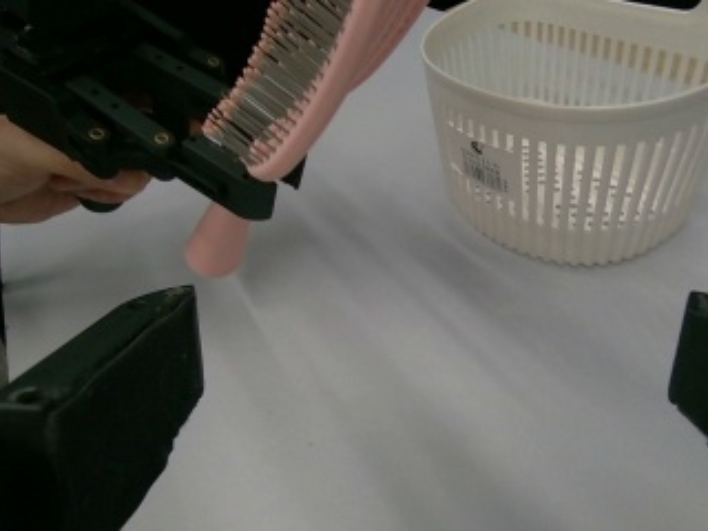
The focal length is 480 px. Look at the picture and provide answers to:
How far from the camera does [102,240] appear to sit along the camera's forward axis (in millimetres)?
385

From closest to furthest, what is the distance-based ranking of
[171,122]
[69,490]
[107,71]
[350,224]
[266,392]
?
1. [69,490]
2. [107,71]
3. [171,122]
4. [266,392]
5. [350,224]

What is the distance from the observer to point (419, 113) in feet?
1.323

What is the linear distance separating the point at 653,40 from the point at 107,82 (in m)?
0.263

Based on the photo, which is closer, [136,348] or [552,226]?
[136,348]

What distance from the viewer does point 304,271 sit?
308mm

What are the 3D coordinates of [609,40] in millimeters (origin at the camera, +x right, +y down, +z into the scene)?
(141, -124, 255)

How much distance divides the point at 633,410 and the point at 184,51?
9.96 inches

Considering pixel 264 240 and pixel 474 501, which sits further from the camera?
pixel 264 240

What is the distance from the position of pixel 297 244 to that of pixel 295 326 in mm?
69

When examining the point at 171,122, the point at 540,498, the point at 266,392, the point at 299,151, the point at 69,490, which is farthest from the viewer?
the point at 266,392

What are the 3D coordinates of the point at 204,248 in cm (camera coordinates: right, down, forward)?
(-7.4, -0.8, 24.7)

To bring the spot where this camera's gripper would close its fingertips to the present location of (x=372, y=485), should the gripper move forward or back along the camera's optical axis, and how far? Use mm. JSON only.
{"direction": "forward", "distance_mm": 96}

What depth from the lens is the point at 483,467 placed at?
20.1 cm

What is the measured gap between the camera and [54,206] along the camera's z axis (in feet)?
0.861

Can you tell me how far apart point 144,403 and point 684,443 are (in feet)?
0.683

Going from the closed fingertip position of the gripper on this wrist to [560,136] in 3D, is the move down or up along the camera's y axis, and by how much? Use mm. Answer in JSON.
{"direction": "up", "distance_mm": 61}

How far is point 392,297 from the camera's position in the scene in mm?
275

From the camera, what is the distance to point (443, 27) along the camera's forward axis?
274 millimetres

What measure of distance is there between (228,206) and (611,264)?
7.91 inches

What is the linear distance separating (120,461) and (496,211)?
0.753ft

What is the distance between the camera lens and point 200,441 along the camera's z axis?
0.243 metres

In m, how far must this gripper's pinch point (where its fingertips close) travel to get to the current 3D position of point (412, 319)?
0.153

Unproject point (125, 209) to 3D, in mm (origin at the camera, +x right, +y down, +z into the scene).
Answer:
(-188, -47, 409)

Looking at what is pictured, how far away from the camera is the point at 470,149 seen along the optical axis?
0.798 ft

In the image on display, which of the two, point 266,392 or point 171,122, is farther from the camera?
point 266,392

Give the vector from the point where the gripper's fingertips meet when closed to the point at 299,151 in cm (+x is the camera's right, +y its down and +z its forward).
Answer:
(-3.2, -3.9, 2.6)
